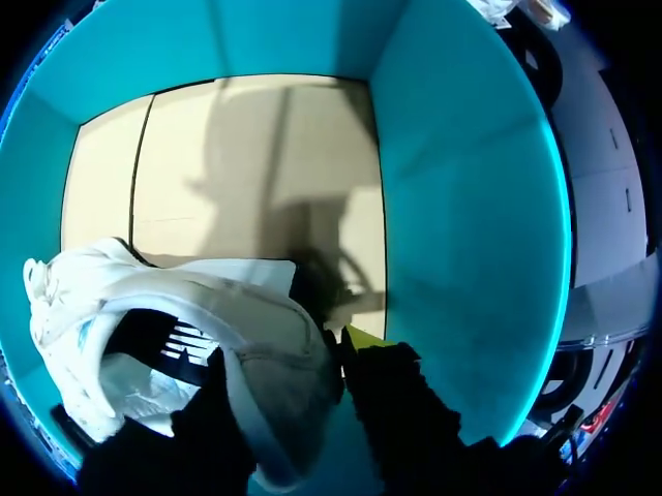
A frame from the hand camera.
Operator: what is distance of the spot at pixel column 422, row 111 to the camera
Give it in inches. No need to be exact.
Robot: Roughly 4 inches from the viewpoint.
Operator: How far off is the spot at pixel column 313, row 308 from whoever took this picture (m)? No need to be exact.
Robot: 0.16 metres or so.
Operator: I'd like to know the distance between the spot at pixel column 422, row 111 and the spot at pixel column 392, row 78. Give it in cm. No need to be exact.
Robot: That's roughly 5 centimetres.
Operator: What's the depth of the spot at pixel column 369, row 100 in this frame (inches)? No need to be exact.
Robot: It's 7 inches away.
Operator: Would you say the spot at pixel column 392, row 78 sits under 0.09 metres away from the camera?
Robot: nope
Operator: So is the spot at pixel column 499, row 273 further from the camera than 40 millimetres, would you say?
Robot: yep
